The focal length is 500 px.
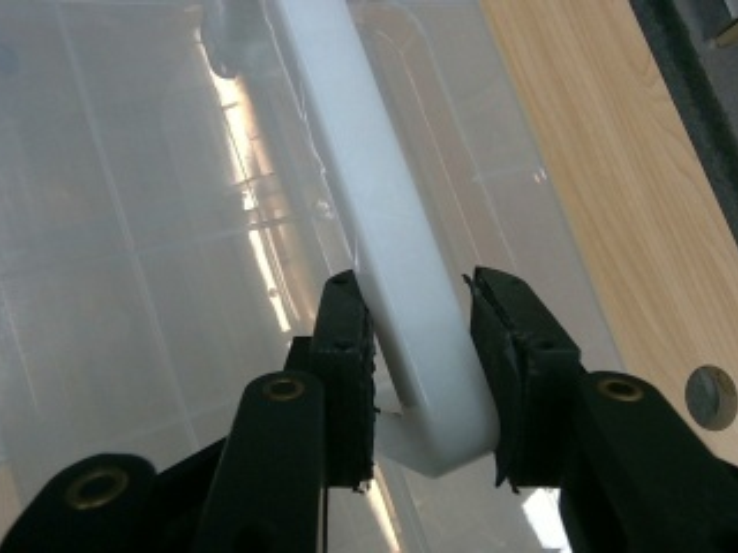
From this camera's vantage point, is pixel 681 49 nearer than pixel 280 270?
No

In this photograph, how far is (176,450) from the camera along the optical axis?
0.944 feet

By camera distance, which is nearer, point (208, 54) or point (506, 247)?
point (208, 54)

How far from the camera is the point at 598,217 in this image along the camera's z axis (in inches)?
15.07

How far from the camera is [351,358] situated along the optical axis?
0.078 meters

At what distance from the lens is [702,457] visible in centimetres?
5.7

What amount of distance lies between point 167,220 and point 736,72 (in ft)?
4.944

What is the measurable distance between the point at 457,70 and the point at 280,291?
216 millimetres

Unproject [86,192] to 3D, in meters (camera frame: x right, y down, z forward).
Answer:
(-0.166, -0.050, 0.296)

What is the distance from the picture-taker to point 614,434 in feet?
0.202

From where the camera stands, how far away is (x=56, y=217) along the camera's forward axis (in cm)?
29.1

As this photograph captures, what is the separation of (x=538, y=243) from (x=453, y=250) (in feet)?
0.223

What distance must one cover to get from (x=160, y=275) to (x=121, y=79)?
126 millimetres

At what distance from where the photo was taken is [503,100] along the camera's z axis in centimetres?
38.2

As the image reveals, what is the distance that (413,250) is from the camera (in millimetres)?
93

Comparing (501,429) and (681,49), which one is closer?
(501,429)

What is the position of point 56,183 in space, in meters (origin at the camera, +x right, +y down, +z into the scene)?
(-0.182, -0.055, 0.294)

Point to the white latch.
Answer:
(386, 231)
